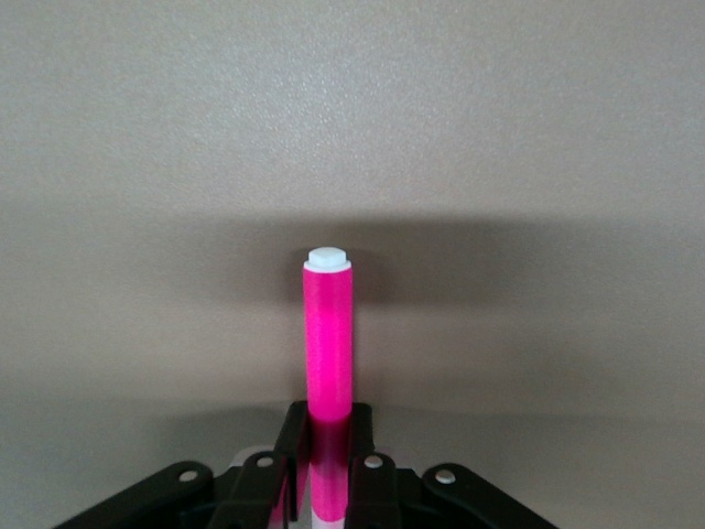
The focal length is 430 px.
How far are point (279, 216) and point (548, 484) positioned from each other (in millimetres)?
138

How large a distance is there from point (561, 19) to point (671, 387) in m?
0.123

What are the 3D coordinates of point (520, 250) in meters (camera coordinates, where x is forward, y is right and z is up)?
(0.133, 0.051, 0.006)

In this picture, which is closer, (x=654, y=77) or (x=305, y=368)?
(x=654, y=77)

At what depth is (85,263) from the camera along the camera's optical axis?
13.8cm

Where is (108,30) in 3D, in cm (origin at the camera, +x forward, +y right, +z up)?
(11.8, -6.9, 6.6)

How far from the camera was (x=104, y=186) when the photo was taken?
0.130 meters

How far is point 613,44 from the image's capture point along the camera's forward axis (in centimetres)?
11.5

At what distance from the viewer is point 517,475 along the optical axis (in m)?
0.157

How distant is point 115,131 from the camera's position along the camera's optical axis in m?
0.125

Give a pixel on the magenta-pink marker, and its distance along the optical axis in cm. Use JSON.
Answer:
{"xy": [328, 342], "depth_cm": 13.2}

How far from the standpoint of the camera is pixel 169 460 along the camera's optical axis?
0.161 meters

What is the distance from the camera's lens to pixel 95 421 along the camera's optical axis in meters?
0.156

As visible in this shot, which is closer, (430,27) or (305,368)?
(430,27)

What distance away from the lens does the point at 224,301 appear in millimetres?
141

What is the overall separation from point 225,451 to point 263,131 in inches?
4.55

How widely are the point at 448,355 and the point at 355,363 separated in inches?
1.26

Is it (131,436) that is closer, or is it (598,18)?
(598,18)
